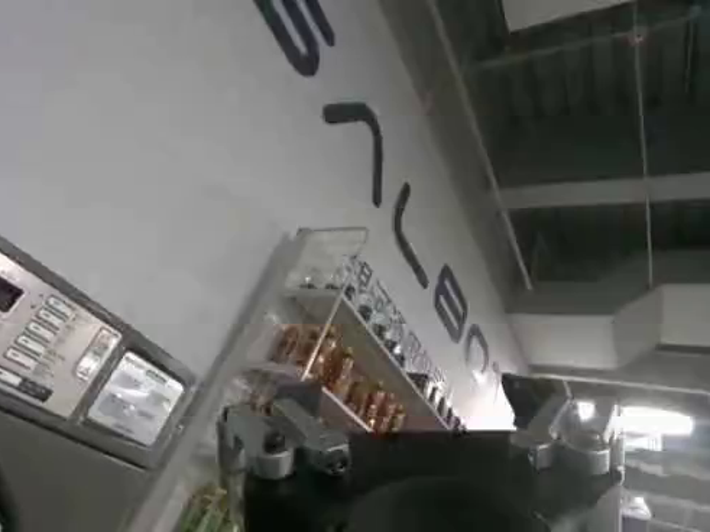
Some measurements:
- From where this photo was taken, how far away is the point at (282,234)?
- Looks like 207.7 cm.
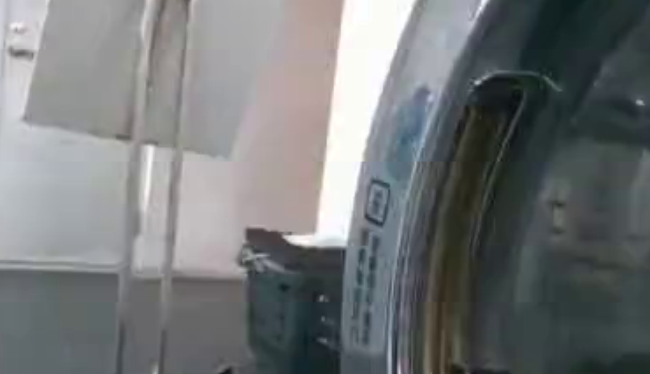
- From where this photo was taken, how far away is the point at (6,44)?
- Looks like 271.1 cm.
